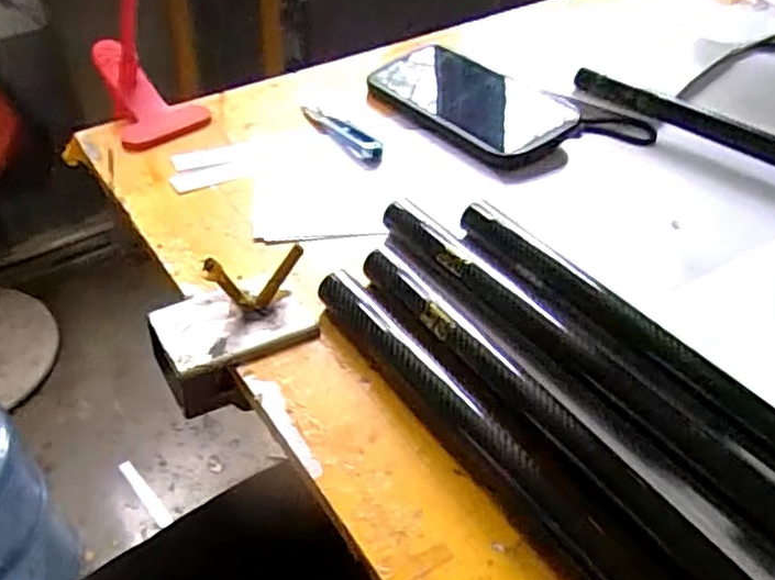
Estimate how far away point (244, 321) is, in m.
0.34
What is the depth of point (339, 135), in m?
0.51
